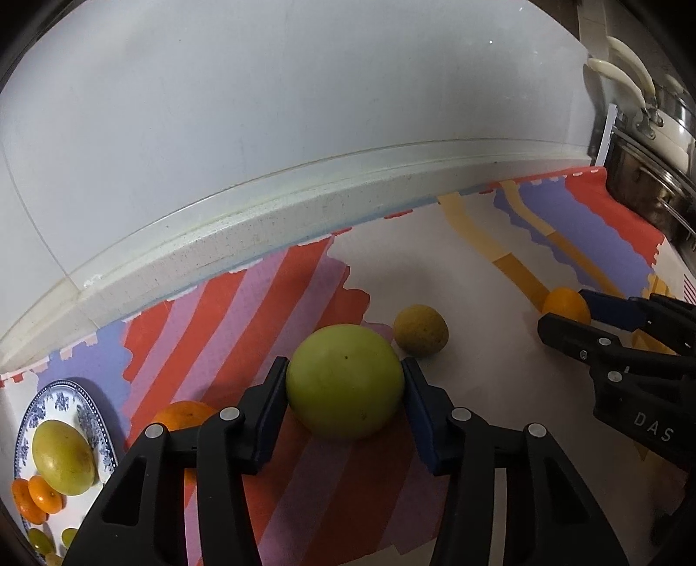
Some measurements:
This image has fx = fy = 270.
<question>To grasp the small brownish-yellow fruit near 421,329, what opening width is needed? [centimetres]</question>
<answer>2.8 centimetres</answer>
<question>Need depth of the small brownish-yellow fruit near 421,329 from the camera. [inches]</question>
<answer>4.8 inches</answer>
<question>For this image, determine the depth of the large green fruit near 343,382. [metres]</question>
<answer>0.083 metres</answer>
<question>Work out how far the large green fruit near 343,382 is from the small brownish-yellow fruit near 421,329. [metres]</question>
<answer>0.054 metres</answer>
